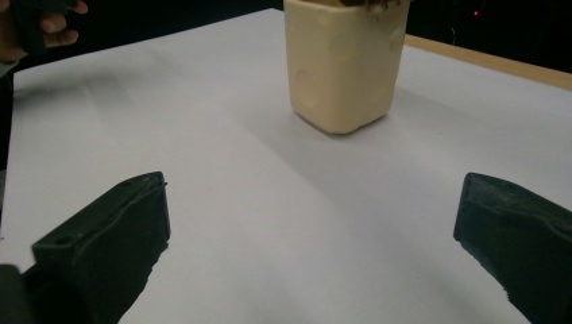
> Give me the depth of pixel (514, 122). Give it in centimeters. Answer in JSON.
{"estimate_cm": 26.6}
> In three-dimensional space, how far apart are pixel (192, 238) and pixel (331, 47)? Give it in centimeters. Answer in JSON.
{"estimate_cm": 16.7}
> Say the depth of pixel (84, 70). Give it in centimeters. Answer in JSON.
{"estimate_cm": 45.2}
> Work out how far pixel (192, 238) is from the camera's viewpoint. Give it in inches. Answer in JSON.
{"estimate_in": 7.8}
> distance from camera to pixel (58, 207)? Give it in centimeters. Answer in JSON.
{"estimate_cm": 23.2}
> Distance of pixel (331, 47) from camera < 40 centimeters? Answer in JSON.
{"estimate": true}
